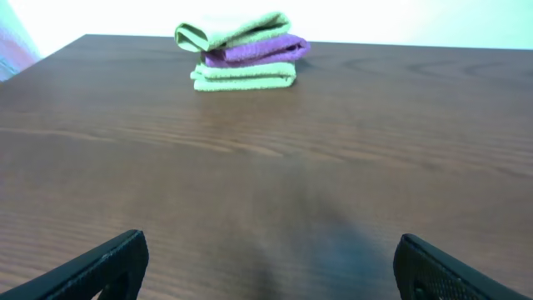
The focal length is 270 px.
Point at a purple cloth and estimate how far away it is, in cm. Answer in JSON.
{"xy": [284, 48], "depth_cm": 41.3}
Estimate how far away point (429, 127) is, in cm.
35.4
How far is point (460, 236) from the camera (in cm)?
24.1
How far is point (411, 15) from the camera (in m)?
0.55
